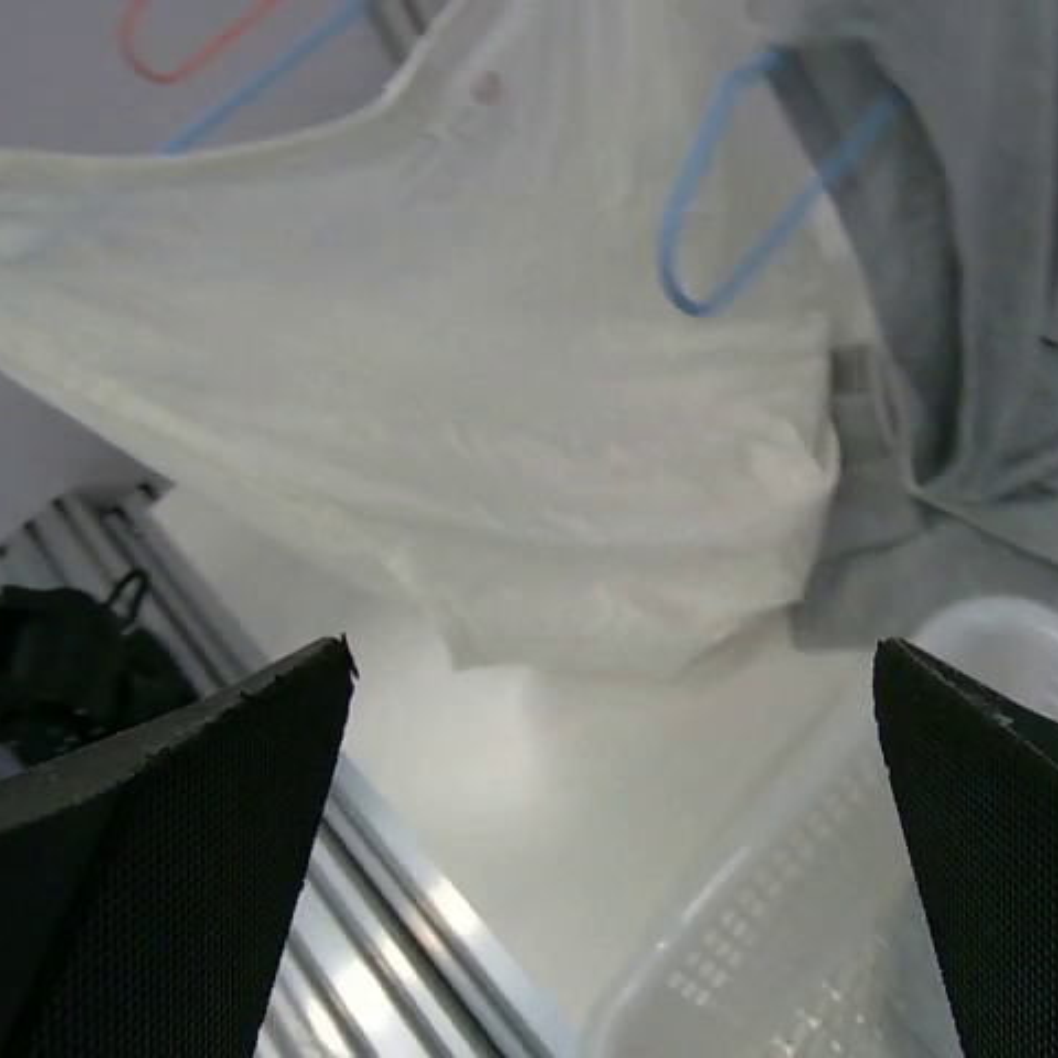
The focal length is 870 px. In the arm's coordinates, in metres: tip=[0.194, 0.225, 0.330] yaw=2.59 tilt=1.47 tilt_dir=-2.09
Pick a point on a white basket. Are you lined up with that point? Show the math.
White basket: at (792, 953)
Spot straight below the gripper: (789, 923)
Gap right in the picture ≈ -0.003 m
Gap up in the picture ≈ -0.008 m
Picture right, in the arm's axes = (cos(yaw), sin(yaw)) = (cos(2.59), sin(2.59)) = (-0.852, 0.524)
Picture up, in the arm's axes = (-sin(yaw), cos(yaw)) = (-0.524, -0.852)
Move = gap right × picture right + gap up × picture up = -0.003 × (-0.852, 0.524) + (-0.008) × (-0.524, -0.852) = (0.007, 0.005) m
New position = tip + move = (0.194, 0.225) + (0.007, 0.005) = (0.201, 0.230) m
Distance to move = √(0.007² + 0.005²) = 0.009 m
Lined up (within 0.02 m)? 0.009 < 0.02, so yes
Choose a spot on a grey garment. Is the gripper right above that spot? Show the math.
Grey garment: at (1048, 214)
Spot straight below the gripper: (789, 923)
Gap right in the picture ≈ 0.144 m
Gap up in the picture ≈ 0.230 m
Picture right, in the arm's axes = (cos(yaw), sin(yaw)) = (cos(2.59), sin(2.59)) = (-0.852, 0.524)
Picture up, in the arm's axes = (-sin(yaw), cos(yaw)) = (-0.524, -0.852)
Move = gap right × picture right + gap up × picture up = 0.144 × (-0.852, 0.524) + 0.230 × (-0.524, -0.852) = (-0.243, -0.121) m
New position = tip + move = (0.194, 0.225) + (-0.243, -0.121) = (-0.049, 0.104) m
Distance to move = √((-0.243)² + (-0.121)²) = 0.271 m
Lined up (within 0.02 m)? 0.271 ≥ 0.02, so no
